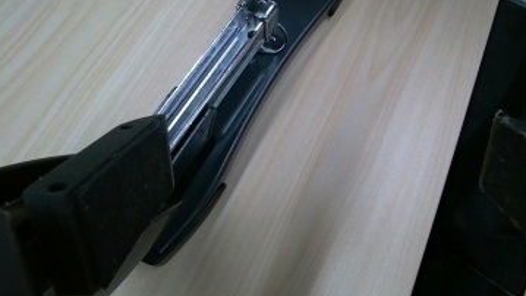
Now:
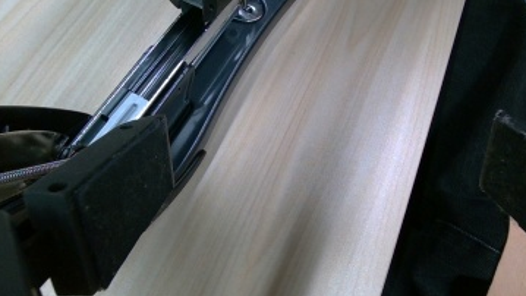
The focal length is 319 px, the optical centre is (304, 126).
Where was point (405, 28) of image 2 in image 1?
[428, 58]
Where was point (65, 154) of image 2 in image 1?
hidden
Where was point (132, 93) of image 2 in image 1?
hidden
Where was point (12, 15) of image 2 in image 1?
[46, 45]
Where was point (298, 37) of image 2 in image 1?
[319, 67]
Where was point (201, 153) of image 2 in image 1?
[222, 186]
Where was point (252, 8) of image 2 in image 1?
[274, 39]
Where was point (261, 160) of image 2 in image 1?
[280, 194]
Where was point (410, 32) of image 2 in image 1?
[433, 63]
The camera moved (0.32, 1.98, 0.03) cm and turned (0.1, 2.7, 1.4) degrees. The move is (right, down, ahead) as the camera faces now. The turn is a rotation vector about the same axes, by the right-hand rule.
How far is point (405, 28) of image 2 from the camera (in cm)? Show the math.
Same point in image 1: (428, 58)
Lens distortion: small
With the camera's turn undone = (428, 58) rotated by (-0.1, -2.7, -1.4) degrees = (409, 57)
Shift in y = 57 − 28 = 29 px
Pixels from centre = 57 − 126 = -69 px
Depth = (focal length × move down − pixels from centre × move ahead) ÷ shift = (319 × 1.98 − (-69) × 0.03) ÷ 29 = (631.62 − (-2.07)) ÷ 29 = 633.69 ÷ 29 = 21.9 cm
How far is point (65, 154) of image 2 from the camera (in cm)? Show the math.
Same point in image 1: hidden, so can't triangulate
Depth ≈ 10.2 cm
